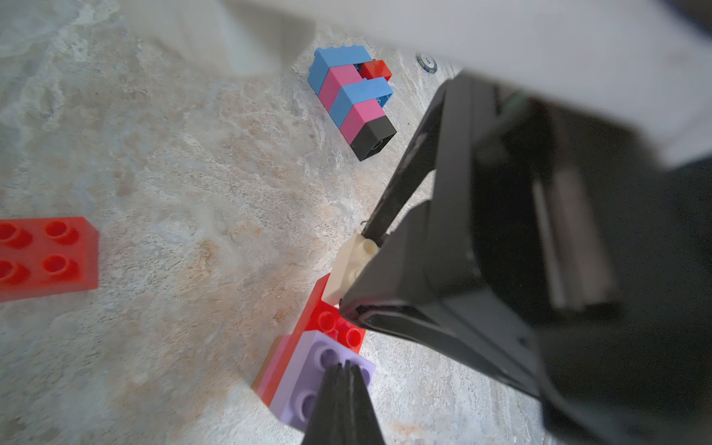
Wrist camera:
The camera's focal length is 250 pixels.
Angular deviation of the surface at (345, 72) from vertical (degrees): 87
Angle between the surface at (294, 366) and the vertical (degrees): 1
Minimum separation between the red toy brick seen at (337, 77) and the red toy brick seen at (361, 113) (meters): 0.018
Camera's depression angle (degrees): 53
